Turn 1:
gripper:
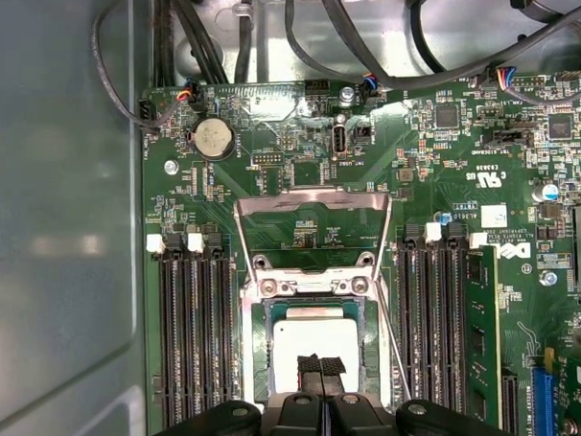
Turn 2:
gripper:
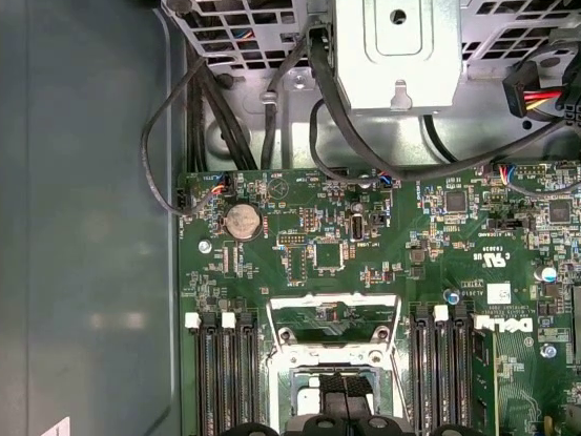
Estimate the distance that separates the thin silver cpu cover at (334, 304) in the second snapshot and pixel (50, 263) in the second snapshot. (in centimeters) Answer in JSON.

{"estimate_cm": 14.9}

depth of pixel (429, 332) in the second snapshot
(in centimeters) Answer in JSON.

{"estimate_cm": 22.9}

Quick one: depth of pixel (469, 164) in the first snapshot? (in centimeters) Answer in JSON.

{"estimate_cm": 19.6}

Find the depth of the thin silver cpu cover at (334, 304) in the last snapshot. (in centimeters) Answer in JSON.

{"estimate_cm": 23.9}

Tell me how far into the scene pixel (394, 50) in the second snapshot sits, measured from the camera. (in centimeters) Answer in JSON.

{"estimate_cm": 15.9}

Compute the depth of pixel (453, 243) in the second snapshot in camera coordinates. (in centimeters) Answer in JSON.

{"estimate_cm": 23.4}

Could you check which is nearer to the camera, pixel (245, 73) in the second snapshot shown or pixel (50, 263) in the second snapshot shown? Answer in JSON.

{"estimate": "pixel (50, 263) in the second snapshot shown"}

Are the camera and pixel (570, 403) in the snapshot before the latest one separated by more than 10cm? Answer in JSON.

{"estimate": true}

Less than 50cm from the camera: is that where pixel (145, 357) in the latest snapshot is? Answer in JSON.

{"estimate": true}

